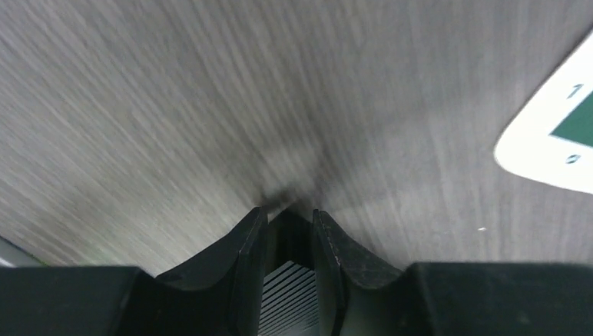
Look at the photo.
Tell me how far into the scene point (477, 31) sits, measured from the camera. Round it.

11 cm

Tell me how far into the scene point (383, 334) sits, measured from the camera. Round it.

5 cm

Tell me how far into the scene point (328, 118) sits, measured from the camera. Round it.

12 cm

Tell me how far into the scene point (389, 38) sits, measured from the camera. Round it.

11 cm

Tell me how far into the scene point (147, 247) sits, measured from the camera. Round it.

17 cm

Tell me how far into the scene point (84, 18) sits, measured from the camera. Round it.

10 cm

